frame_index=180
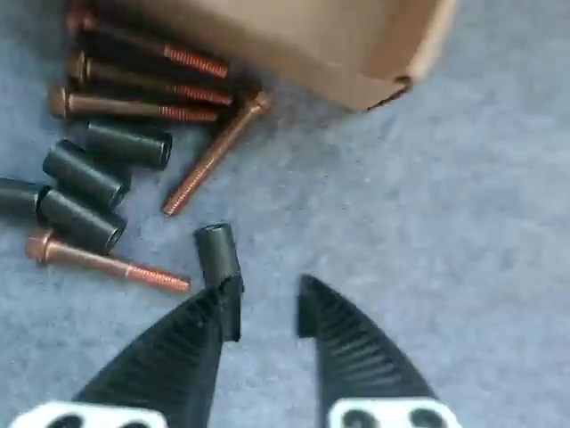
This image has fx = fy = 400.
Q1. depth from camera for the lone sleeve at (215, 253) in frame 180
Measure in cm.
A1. 18.2

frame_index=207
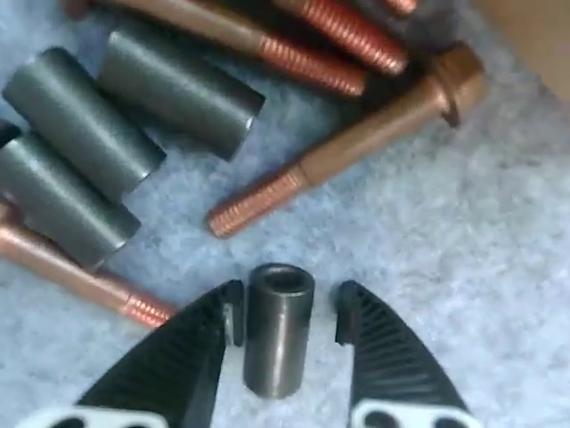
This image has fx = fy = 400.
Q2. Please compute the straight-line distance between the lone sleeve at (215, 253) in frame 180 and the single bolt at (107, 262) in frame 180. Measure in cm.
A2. 5.0

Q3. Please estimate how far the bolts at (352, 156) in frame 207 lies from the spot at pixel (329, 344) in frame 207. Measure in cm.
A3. 6.0

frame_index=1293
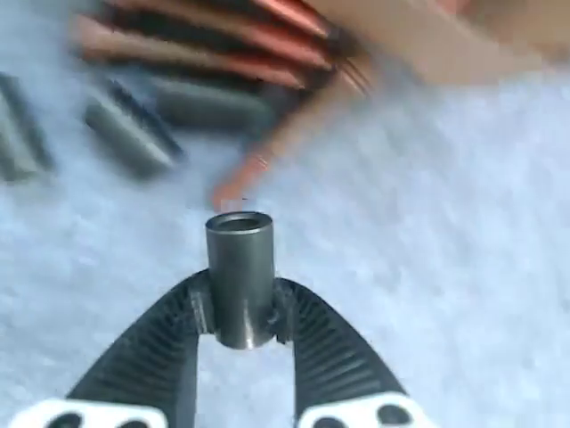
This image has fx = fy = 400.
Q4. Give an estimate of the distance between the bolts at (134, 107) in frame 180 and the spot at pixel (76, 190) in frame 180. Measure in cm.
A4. 4.5

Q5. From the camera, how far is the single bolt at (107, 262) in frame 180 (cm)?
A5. 18.6

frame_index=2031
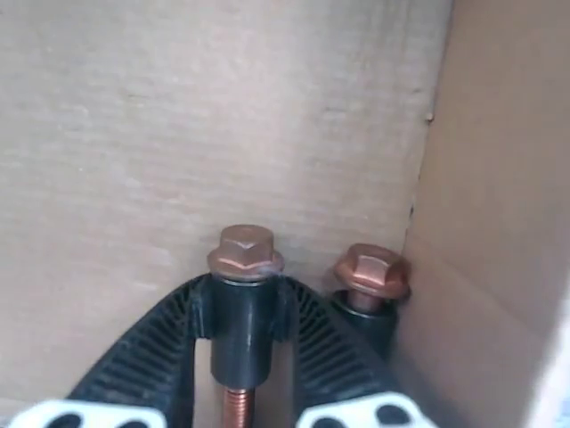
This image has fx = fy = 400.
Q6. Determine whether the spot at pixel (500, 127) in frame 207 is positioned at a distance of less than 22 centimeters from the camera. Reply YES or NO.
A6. YES

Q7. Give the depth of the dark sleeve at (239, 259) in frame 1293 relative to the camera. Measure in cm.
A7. 10.9

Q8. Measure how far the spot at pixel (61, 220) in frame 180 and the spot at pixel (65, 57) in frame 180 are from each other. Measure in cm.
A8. 7.3

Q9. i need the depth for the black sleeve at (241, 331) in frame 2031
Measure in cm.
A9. 11.6

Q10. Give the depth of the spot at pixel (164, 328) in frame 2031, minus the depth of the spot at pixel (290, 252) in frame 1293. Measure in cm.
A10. -5.7

